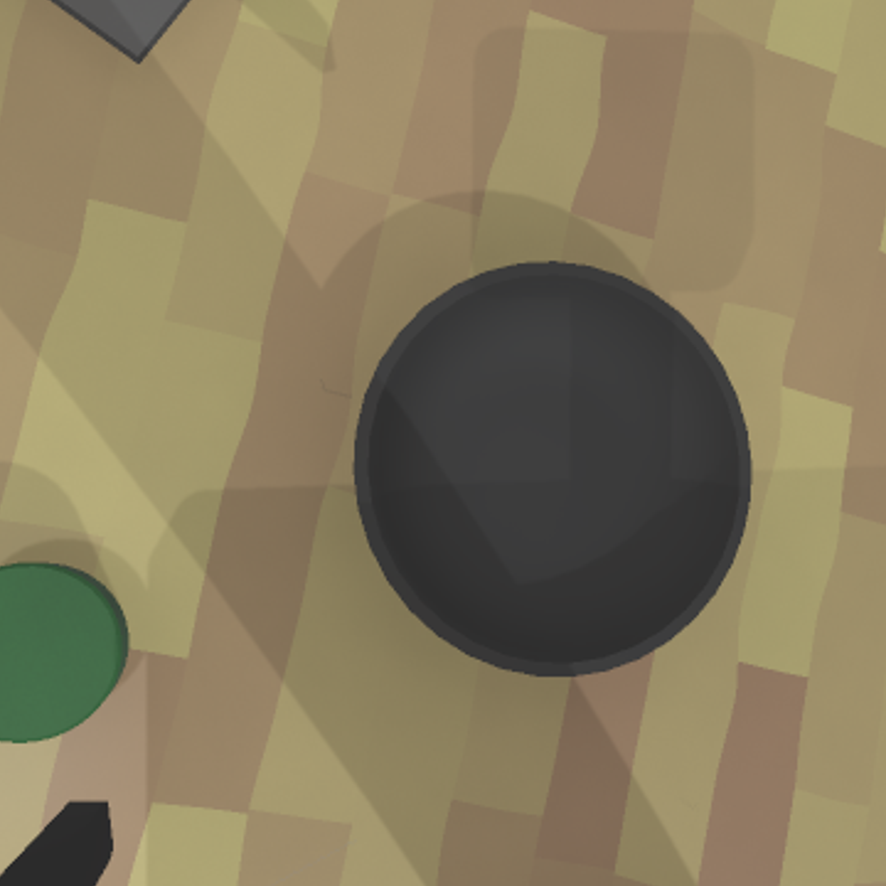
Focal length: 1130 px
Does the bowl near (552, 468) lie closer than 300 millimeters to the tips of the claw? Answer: yes
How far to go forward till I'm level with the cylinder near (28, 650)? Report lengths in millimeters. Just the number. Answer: 84
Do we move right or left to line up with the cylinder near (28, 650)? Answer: left
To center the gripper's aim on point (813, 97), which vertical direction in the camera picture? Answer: up
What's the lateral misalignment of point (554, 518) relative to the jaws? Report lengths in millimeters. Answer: right: 3
